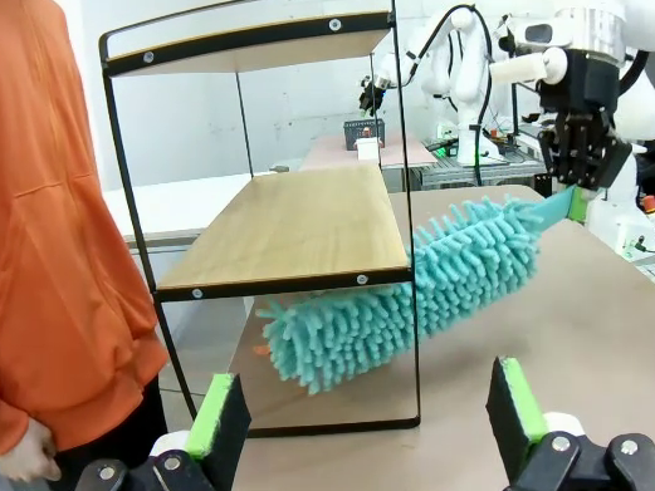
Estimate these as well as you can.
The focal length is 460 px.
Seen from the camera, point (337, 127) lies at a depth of 12 feet.
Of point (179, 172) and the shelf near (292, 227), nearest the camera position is the shelf near (292, 227).
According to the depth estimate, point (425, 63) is 9 feet from the camera.
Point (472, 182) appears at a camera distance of 7 feet.
